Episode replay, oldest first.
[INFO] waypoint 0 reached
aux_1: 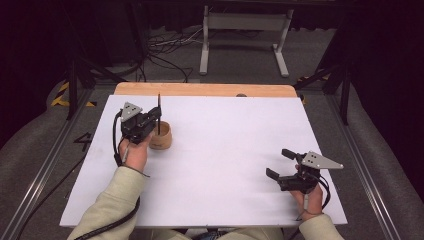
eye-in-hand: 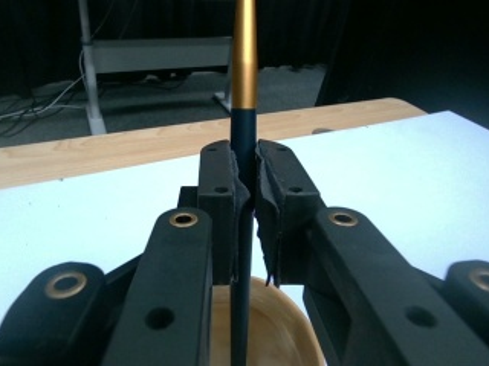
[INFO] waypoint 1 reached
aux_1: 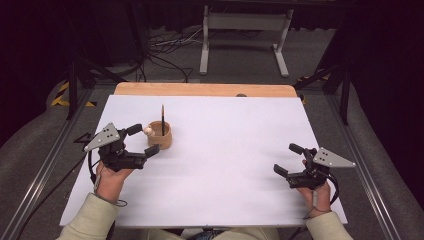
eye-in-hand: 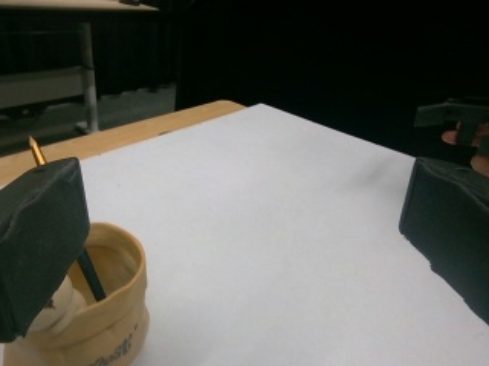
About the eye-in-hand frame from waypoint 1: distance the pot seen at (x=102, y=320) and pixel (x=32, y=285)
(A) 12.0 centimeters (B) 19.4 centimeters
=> (A)
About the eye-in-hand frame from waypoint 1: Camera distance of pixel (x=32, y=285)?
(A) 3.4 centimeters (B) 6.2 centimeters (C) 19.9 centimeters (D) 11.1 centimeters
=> (B)
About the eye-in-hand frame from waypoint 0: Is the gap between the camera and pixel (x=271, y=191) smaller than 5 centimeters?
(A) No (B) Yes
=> (A)
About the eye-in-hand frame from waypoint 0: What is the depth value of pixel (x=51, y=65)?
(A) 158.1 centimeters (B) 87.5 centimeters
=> (A)
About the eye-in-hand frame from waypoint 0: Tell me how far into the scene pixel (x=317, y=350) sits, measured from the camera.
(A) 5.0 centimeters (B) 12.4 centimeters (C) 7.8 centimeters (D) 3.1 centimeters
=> (B)
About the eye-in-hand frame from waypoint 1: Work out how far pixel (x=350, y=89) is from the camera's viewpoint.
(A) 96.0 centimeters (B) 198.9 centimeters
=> (A)
